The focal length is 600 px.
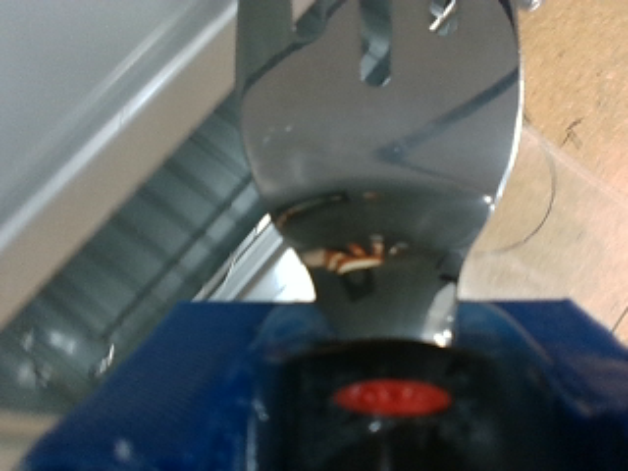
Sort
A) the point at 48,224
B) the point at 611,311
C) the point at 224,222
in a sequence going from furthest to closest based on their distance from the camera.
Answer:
the point at 611,311, the point at 224,222, the point at 48,224

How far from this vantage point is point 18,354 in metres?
0.25

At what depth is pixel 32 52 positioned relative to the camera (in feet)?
0.54

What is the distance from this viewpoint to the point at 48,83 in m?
0.16

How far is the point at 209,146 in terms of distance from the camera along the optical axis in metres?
0.28

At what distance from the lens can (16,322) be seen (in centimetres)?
26.5

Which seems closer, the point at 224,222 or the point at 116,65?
the point at 116,65

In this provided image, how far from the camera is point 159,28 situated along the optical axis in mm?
169

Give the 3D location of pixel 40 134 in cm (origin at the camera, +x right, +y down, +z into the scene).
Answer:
(-7.6, -2.7, 16.1)

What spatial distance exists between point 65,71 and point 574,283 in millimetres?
351

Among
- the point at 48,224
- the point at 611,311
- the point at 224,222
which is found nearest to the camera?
the point at 48,224

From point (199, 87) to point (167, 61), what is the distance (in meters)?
0.01

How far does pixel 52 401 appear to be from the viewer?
241 millimetres

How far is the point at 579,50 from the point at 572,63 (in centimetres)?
1.3

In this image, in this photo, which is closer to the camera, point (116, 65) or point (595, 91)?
point (116, 65)

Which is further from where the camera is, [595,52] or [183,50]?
[595,52]

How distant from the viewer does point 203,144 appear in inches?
10.97

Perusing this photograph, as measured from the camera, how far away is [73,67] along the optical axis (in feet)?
0.54

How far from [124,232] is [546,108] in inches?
12.41

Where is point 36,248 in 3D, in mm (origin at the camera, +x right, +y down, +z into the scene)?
(-78, 4, 165)

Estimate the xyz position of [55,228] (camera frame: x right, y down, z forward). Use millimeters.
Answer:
(-74, -2, 166)

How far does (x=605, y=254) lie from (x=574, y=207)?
0.125 ft

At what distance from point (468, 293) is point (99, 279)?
0.24 metres
